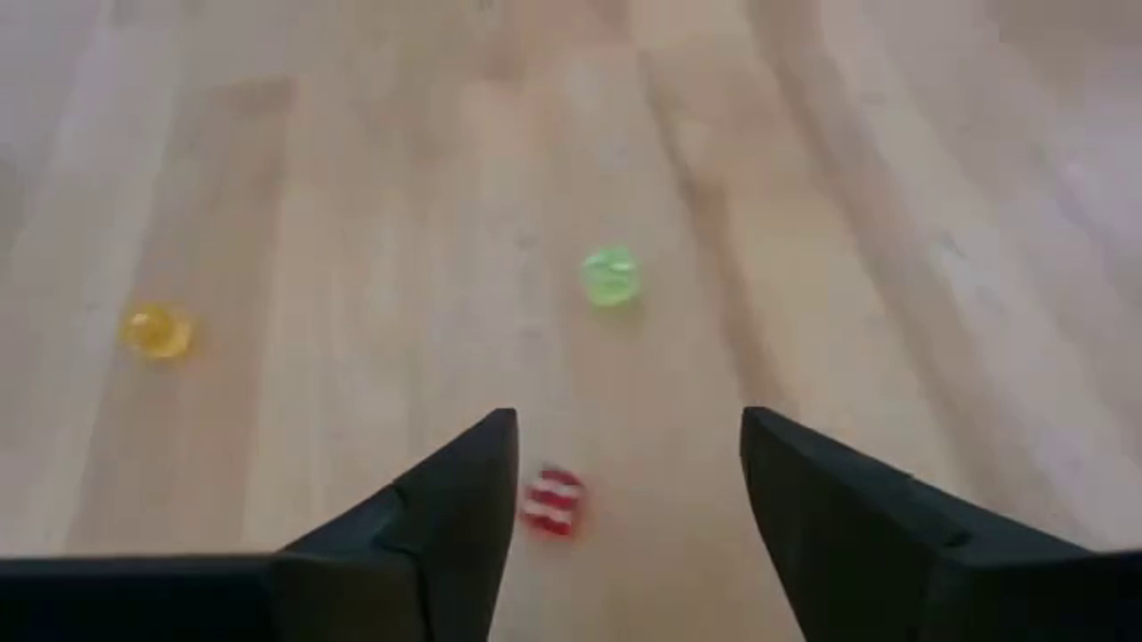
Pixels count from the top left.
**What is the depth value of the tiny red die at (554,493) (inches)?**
5.9 in, roughly.

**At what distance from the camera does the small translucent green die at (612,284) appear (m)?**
Its depth is about 0.172 m.

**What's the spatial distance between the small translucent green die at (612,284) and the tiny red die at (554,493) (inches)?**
approx 2.4 in

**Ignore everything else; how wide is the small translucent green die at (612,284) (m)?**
Maybe 0.017 m.

